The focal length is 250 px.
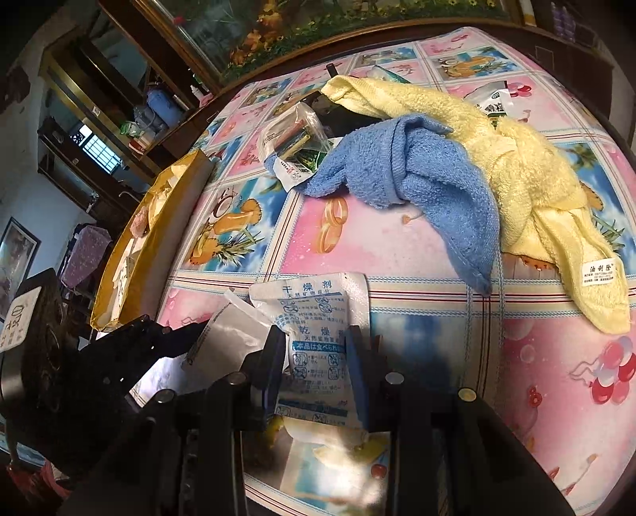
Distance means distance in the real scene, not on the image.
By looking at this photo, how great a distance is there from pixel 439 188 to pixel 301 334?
0.386ft

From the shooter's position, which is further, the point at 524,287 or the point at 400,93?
the point at 400,93

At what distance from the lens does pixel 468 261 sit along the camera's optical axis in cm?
10.8

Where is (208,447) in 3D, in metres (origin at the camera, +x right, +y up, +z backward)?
(-0.029, -0.048, -0.048)

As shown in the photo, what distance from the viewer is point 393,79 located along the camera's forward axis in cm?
13.8

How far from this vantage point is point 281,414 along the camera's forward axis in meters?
0.124

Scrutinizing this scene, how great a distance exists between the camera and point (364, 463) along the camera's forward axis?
0.095 metres

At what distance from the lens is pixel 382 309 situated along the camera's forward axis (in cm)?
13.5

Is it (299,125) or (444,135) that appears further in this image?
(299,125)

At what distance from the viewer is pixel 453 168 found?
10.0cm

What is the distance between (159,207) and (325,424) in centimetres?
33.0

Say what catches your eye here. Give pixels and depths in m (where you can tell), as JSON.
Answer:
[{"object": "yellow tray", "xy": [159, 234], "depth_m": 0.253}, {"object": "blue towel", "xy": [429, 175], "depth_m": 0.112}, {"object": "yellow towel", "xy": [529, 175]}]

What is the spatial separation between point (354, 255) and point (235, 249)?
117mm

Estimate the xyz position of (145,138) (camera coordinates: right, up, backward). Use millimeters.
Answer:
(-1376, 1061, -1429)

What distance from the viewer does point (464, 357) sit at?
0.333ft

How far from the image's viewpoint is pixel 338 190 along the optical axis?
198mm

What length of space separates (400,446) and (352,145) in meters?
0.165

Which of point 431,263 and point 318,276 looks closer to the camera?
point 431,263
